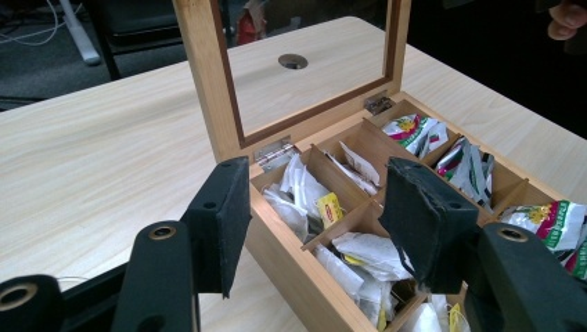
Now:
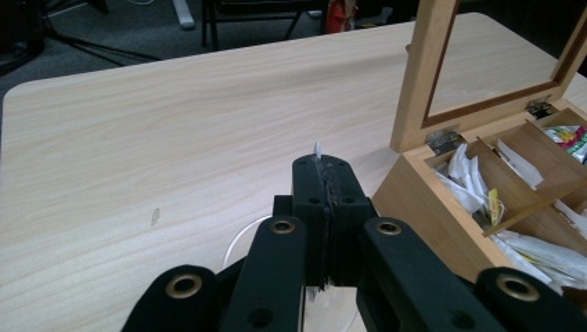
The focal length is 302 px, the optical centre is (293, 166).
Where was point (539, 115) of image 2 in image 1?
[378, 110]
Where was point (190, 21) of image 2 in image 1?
[95, 56]
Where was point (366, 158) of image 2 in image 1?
hidden
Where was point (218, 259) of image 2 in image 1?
out of view
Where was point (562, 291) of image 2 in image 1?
[389, 286]
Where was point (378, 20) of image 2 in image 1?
[290, 29]
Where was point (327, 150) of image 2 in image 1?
[187, 179]
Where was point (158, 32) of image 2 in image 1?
[60, 72]
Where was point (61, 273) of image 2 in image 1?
out of view
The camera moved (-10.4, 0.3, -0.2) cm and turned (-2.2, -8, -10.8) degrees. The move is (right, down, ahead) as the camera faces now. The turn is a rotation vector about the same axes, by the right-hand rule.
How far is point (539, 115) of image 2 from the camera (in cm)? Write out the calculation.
In image 1: (378, 110)
Lens distortion: small
Corrected for the turn = (378, 110) rotated by (2.2, 8, 10.8) degrees = (437, 117)
Parallax in x = 437 - 539 = -102 px
Pixels from centre = 437 - 293 = 144 px
Depth = (focal length * move right - pixels from centre * move ahead) / parallax = (302 * (-10.4) - 144 * (-0.2)) / (-102) = (-3140.8 - (-28.8)) / (-102) = -3112 / (-102) = 30.5 cm
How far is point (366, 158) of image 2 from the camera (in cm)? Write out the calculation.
In image 1: hidden, so can't triangulate
Depth ≈ 32.9 cm
